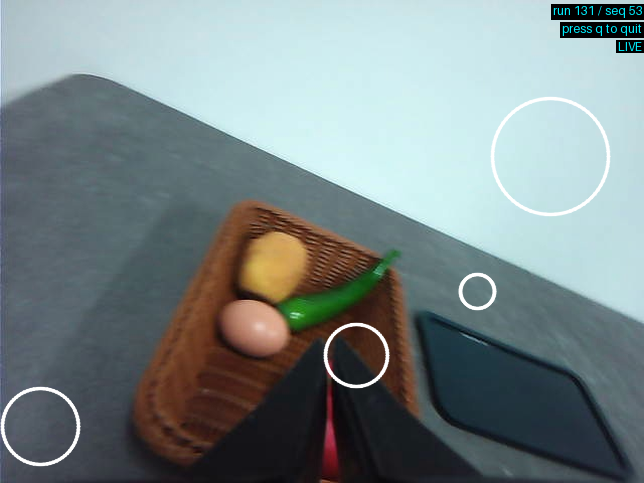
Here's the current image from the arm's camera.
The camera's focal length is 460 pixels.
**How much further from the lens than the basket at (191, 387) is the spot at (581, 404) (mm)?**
264

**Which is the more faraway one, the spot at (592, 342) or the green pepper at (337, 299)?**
spot at (592, 342)

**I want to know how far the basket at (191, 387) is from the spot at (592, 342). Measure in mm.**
699

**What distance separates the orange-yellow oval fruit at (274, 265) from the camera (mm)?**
410

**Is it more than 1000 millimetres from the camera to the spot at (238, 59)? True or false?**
false

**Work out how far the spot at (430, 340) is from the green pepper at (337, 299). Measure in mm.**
155

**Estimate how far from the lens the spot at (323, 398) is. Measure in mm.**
100

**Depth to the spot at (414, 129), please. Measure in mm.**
743

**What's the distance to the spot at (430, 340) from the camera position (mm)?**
543

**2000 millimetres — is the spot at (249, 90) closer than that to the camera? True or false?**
true

